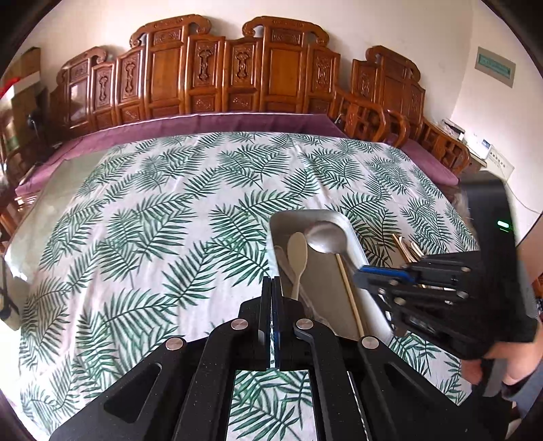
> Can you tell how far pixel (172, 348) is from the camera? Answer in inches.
Approx. 2.5 in.
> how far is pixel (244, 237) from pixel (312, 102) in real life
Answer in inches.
Approx. 45.1 in.
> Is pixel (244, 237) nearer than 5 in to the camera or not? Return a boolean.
False
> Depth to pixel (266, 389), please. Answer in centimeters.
Approx. 18.4 cm.
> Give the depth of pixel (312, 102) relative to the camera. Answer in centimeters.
Approx. 108.9 cm.
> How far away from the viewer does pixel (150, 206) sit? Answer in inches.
Approx. 13.7 in.
